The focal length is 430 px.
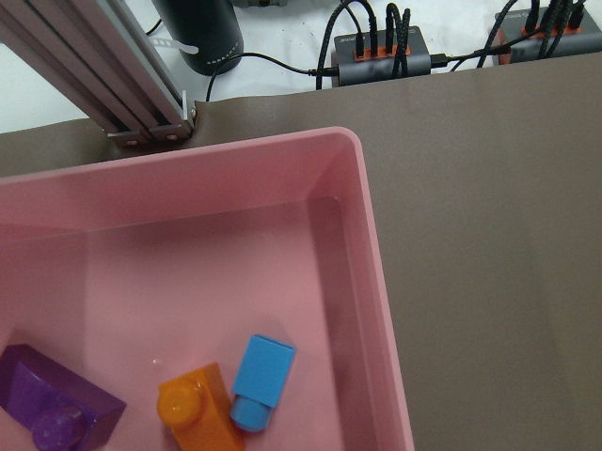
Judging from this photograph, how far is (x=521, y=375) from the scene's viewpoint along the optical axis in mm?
304

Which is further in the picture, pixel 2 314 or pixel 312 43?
pixel 312 43

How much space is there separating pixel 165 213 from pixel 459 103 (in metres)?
0.252

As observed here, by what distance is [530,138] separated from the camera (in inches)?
13.56

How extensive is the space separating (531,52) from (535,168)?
0.174m

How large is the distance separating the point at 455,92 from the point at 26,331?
390mm

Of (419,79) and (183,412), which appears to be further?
(419,79)

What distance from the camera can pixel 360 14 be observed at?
505 millimetres

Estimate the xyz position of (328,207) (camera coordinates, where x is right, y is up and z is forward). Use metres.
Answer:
(0.021, 0.013, 0.341)

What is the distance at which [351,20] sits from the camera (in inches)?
19.95

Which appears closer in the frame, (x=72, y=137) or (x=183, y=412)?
(x=183, y=412)

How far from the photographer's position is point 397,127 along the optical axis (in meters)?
0.354

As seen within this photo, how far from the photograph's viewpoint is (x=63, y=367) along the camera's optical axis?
322mm

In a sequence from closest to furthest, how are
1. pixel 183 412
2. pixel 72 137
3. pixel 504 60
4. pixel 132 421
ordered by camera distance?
pixel 183 412 < pixel 132 421 < pixel 72 137 < pixel 504 60

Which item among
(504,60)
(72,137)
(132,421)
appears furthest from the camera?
(504,60)

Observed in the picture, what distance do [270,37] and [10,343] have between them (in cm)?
40.1

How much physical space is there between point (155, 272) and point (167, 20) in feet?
0.815

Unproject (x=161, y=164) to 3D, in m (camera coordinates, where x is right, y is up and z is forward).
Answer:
(-0.083, 0.035, 0.256)

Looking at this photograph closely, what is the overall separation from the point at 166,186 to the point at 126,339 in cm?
12.7

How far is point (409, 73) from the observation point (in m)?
0.449

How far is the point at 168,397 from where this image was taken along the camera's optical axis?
0.851 ft

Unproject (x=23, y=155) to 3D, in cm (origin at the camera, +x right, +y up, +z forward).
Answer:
(-23.8, 5.9, 37.1)

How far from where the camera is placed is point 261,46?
504 mm
